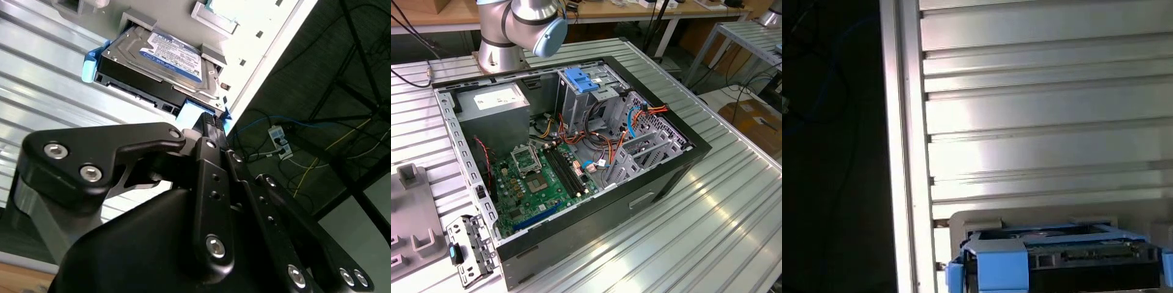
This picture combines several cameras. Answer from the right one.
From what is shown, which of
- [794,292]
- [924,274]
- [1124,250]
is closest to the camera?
[1124,250]

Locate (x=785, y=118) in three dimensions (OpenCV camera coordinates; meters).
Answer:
(-0.609, -0.088, 1.221)

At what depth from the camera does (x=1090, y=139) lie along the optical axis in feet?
1.159

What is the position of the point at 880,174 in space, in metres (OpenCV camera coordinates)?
(-0.303, 0.088, 1.193)

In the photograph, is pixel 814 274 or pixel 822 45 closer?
pixel 814 274

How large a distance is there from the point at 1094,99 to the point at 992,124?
0.319 feet

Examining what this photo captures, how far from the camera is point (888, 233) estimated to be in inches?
46.16

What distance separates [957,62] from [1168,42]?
7.79 inches

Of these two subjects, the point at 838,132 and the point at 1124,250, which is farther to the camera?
the point at 838,132

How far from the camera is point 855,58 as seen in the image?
123.6 cm

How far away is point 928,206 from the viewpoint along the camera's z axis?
1.159 ft

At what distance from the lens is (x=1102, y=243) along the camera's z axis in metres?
0.206

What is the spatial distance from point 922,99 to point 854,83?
940 millimetres

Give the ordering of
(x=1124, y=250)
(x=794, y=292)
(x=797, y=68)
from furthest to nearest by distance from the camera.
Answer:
(x=797, y=68) → (x=794, y=292) → (x=1124, y=250)

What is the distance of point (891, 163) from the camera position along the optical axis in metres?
0.360

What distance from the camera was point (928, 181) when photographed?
357 millimetres

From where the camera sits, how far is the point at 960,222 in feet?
1.130

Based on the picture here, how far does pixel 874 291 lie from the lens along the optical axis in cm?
115.7

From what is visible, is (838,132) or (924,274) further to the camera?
(838,132)

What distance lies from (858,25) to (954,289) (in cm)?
121.4

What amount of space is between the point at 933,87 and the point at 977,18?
78mm

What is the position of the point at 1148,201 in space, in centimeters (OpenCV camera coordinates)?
(15.4, 5.0, 34.0)

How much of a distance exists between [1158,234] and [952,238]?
178 millimetres
